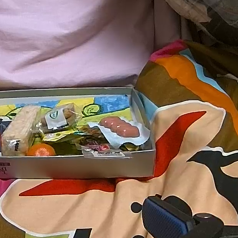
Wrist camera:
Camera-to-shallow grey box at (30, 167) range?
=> 12.5 inches
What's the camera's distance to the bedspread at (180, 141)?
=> 14.6 inches
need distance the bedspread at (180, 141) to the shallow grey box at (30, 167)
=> 7.6 inches
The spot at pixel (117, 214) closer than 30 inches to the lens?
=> Yes
